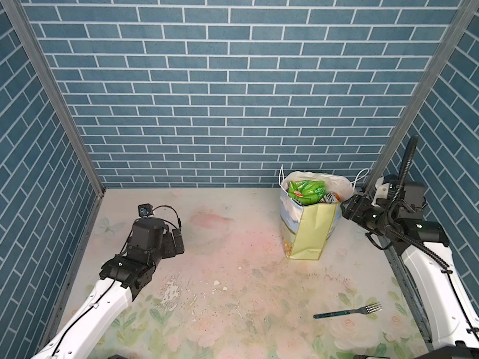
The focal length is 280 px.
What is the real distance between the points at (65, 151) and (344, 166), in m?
1.111
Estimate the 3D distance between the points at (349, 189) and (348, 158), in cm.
30.4
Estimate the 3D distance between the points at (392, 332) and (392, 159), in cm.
66.0
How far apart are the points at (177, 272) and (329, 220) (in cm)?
53.9
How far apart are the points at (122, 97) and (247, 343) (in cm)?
89.9
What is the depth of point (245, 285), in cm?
95.1
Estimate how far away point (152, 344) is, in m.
0.832
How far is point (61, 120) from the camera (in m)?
1.002
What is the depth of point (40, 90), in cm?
89.3
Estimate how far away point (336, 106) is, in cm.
99.4
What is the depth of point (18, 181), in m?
0.788
